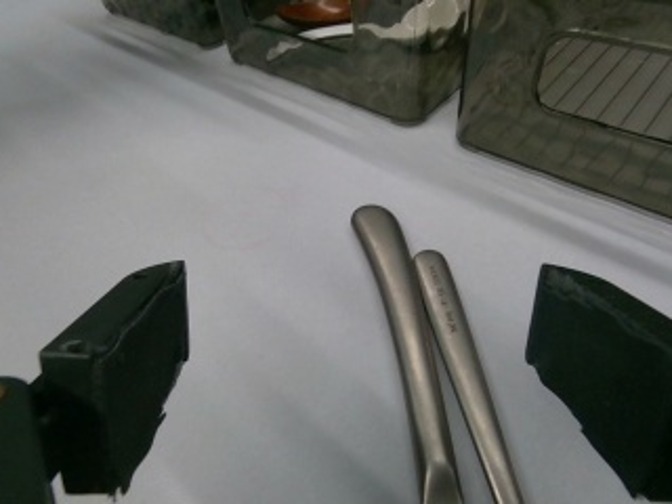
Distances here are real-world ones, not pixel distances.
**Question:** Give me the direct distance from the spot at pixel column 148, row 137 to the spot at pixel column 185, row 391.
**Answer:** 16.2 cm

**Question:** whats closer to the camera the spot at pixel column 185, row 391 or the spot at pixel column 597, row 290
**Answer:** The spot at pixel column 597, row 290

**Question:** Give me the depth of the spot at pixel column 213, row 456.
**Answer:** 13.6 cm

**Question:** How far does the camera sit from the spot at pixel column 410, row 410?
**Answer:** 13.8 cm

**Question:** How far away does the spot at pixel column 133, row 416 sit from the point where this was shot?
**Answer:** 6.9 cm

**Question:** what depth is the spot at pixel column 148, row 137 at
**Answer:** 25.3 cm

